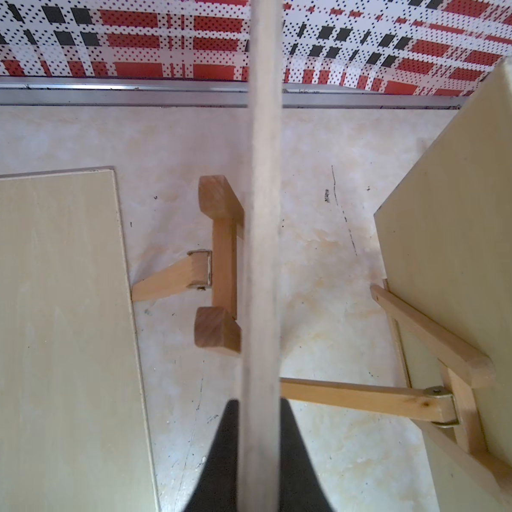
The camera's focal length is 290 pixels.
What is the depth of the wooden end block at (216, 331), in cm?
13.2
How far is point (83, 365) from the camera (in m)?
0.341
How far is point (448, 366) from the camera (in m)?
0.216
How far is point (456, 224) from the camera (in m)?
0.195
